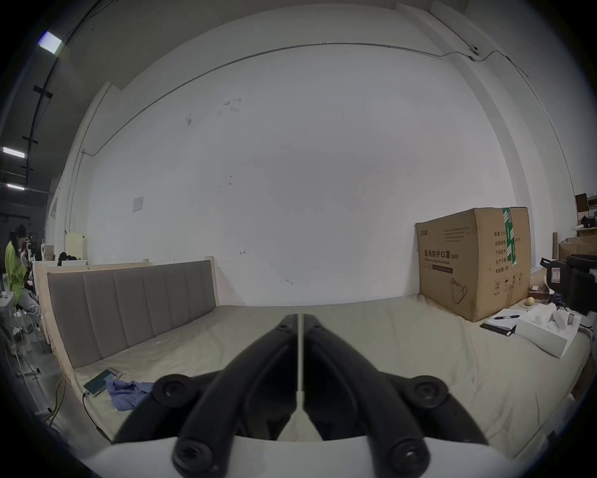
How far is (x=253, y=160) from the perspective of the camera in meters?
1.313

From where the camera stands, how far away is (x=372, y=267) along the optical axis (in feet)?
3.776

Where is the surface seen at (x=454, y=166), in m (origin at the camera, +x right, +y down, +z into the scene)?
(1.287, -0.596, 1.057)

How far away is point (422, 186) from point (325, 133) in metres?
0.840

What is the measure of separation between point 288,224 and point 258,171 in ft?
1.546

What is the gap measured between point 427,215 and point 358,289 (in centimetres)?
73.4

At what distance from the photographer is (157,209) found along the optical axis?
1.447m

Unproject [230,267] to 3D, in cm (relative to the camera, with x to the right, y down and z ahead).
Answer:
(-50.8, 21.1, 130.0)

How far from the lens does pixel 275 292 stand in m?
1.239

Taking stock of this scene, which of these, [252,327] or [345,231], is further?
[345,231]

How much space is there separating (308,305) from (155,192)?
1.823 m

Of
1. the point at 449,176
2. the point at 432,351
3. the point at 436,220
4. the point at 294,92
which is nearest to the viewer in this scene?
the point at 432,351

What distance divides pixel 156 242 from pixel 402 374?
2.018 m

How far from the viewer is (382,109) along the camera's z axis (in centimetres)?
116.7

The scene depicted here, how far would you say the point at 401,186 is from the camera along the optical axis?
1137 mm

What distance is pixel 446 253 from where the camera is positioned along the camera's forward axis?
75.2cm

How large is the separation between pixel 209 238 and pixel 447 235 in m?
1.600

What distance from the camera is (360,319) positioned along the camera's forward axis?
83.0cm

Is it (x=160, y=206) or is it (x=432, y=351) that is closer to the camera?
(x=432, y=351)

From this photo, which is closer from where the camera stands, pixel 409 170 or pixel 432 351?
pixel 432 351

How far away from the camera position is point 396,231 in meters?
1.136

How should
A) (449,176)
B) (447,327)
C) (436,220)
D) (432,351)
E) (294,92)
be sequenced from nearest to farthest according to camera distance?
(432,351) → (447,327) → (436,220) → (449,176) → (294,92)

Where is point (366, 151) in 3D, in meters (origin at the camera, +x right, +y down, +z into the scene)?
(0.502, -0.647, 1.183)
